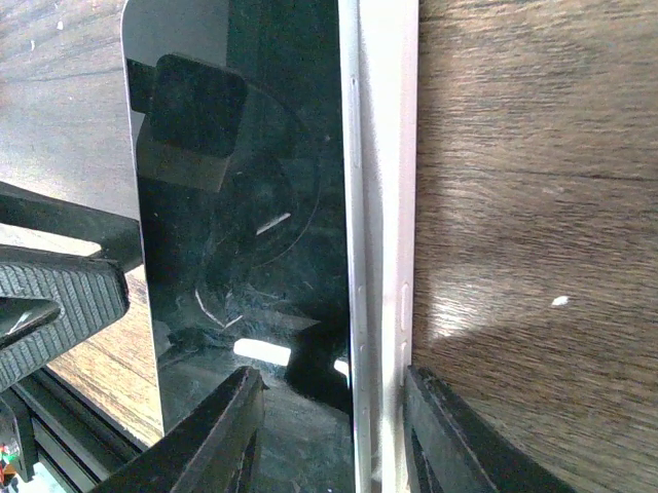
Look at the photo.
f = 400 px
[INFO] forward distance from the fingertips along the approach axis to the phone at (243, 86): 2.8 centimetres
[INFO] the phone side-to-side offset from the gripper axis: 2.1 centimetres left
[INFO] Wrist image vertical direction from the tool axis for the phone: up
